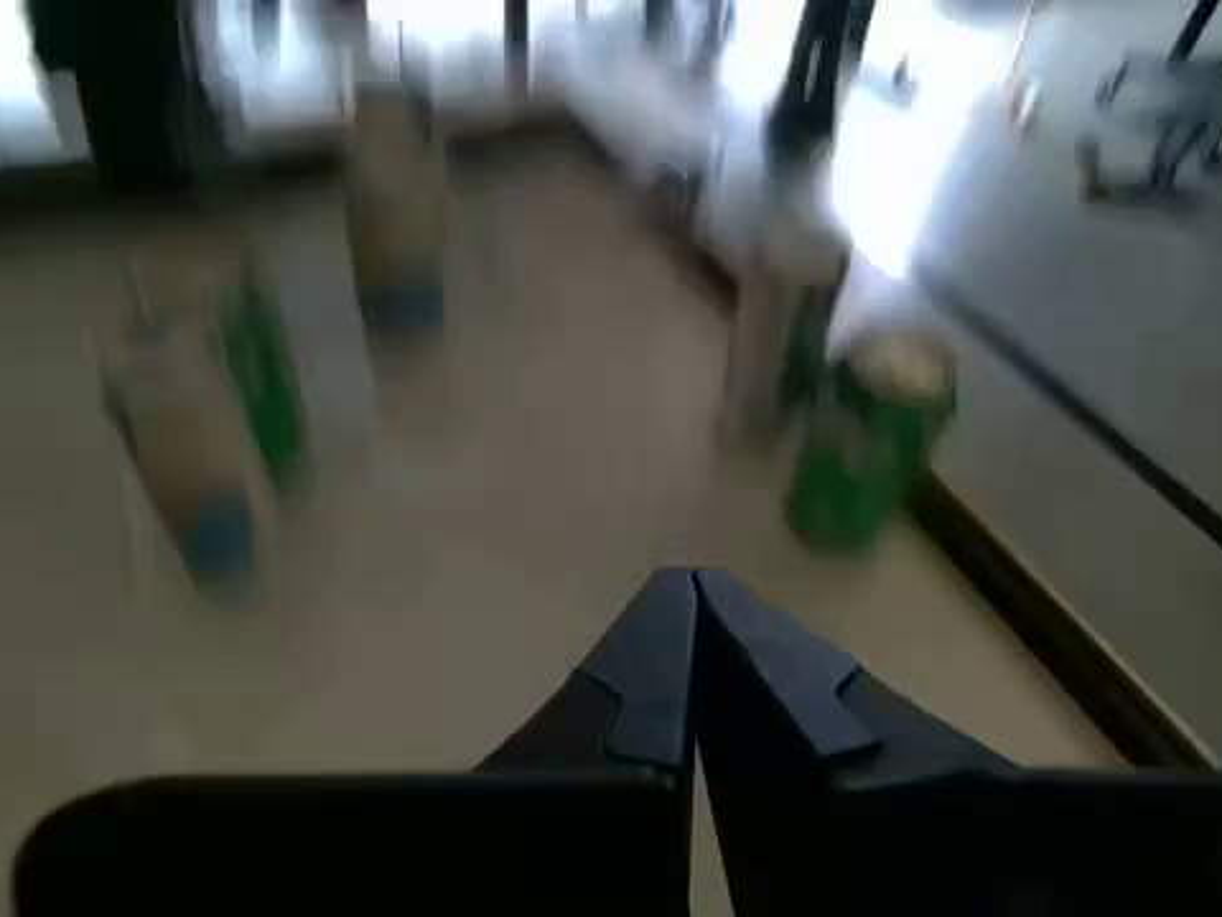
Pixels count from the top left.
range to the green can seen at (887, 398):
37.5 centimetres
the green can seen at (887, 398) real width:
6.5 centimetres
